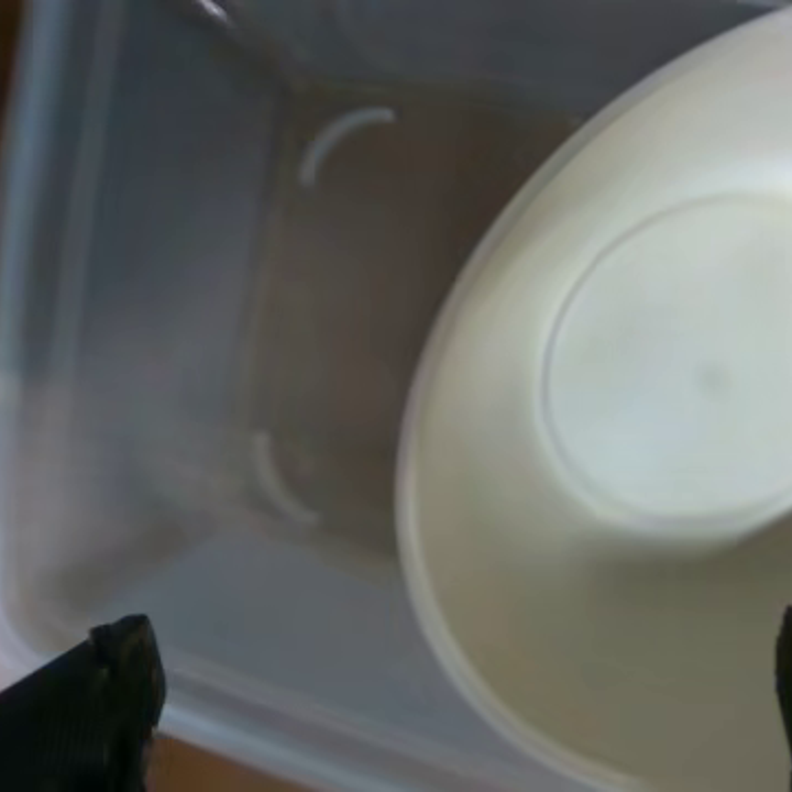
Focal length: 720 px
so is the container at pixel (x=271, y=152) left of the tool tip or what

Yes.

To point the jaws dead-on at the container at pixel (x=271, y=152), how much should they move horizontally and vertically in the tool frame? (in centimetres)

Left by 6.3 centimetres / up by 4.4 centimetres.

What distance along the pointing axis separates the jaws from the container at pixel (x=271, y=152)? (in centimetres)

About 19.0 centimetres.

